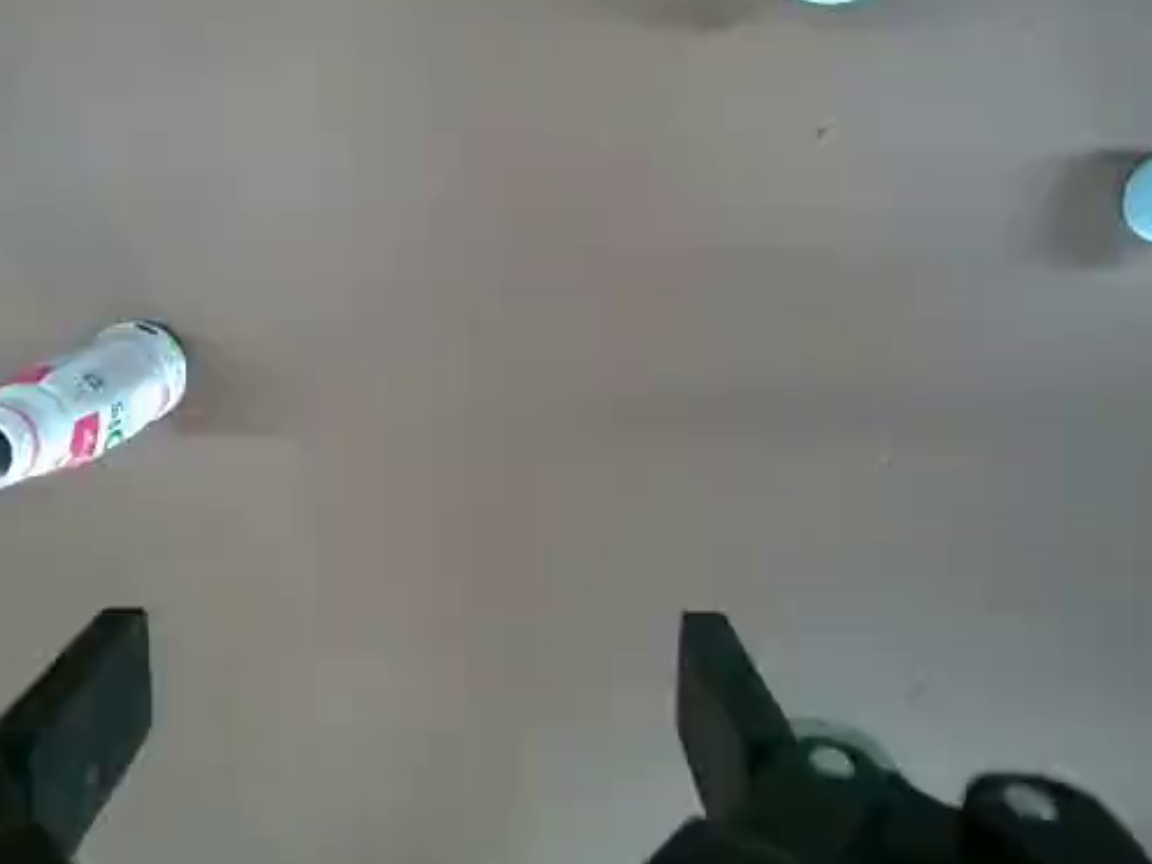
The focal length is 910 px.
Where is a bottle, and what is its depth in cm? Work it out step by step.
Location: (70, 409)
Edge pixels: (42, 364), (92, 461)
Apparent size = sqrt((92 - 42)**2 + (461 - 364)**2) = 109 px
Actual size ~ 5.7 cm
Distance from the camera = focal length * actual size / apparent size = 910 * 5.7 / 109 = 47.6 cm
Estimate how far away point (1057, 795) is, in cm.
8.8
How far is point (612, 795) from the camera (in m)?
0.648
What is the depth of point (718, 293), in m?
0.589
